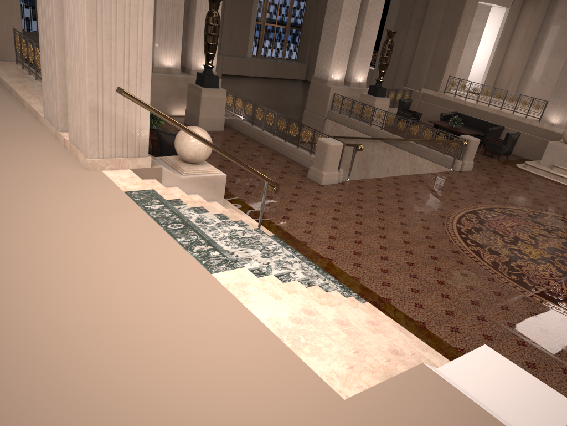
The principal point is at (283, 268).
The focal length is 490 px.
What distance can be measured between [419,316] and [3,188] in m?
4.64

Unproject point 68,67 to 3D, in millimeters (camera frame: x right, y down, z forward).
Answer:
(-2364, -2218, 5375)

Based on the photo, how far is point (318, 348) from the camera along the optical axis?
3.29 metres

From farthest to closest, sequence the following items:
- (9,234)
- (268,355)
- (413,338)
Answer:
(413,338)
(9,234)
(268,355)

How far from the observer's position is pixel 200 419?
2580mm

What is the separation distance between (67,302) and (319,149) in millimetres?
6986

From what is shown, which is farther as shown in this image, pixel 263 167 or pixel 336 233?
pixel 263 167

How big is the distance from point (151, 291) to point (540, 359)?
433 cm

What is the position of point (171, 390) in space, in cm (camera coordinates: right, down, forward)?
(-62, 68, 273)

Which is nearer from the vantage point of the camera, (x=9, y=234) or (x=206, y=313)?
(x=206, y=313)

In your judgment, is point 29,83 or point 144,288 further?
point 29,83

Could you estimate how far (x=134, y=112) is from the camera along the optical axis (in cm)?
545

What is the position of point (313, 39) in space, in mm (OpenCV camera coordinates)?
(1344, -10390, 22129)

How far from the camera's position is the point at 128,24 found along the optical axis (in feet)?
16.3

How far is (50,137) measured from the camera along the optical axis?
619 centimetres

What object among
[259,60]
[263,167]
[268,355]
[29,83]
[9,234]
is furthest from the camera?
[259,60]

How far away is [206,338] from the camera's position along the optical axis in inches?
125

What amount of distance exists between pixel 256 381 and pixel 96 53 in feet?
12.8

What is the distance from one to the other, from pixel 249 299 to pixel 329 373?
91 cm

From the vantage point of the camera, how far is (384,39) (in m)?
19.2

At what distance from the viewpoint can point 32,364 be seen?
272 centimetres

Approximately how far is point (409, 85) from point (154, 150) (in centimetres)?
1273

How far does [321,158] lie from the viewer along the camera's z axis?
9416mm
